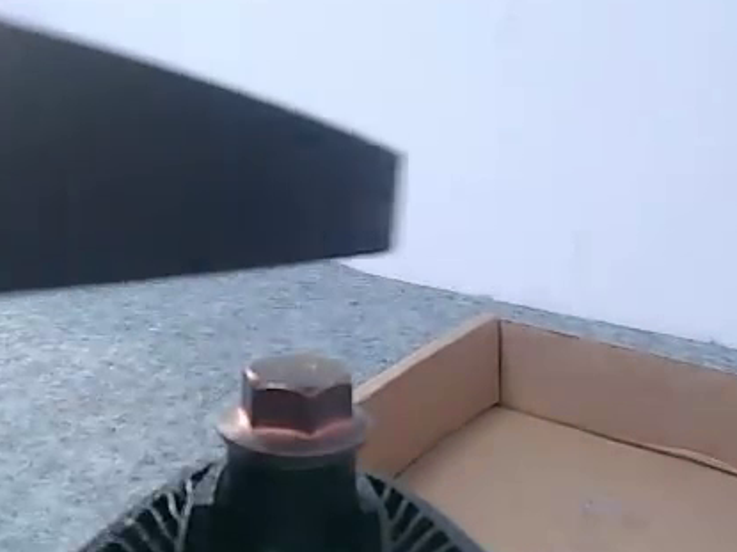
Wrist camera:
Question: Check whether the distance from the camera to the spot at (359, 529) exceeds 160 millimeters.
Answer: No

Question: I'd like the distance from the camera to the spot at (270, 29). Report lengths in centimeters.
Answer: 48.0 centimeters

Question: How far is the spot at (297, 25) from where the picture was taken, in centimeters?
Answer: 47.1 centimeters

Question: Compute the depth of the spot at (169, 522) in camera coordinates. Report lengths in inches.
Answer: 4.0 inches

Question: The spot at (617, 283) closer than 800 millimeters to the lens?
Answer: Yes

